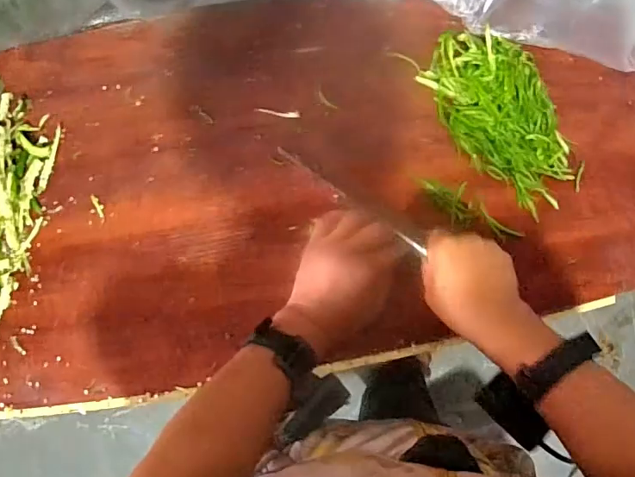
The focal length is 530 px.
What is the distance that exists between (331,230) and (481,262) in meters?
0.15

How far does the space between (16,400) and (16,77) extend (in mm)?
340

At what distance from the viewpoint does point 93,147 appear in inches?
19.66

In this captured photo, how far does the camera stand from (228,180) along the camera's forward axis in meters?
0.51

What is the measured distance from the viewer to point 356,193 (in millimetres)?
523

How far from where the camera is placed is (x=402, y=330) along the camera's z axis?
0.50 metres

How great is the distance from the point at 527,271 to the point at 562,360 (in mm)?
186

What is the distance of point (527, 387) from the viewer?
36.5 centimetres

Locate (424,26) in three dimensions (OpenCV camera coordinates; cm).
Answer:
(11.3, -23.2, 53.9)

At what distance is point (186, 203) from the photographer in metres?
0.50

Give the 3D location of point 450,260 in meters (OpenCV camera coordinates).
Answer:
(0.103, 0.017, 0.405)

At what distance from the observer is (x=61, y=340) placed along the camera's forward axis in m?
0.47

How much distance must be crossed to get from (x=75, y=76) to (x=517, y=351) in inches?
19.79

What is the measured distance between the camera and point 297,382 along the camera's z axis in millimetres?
426

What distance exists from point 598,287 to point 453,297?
0.818 feet

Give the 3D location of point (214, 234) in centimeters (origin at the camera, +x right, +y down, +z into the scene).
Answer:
(-9.9, -0.4, 50.0)

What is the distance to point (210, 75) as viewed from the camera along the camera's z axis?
20.75 inches
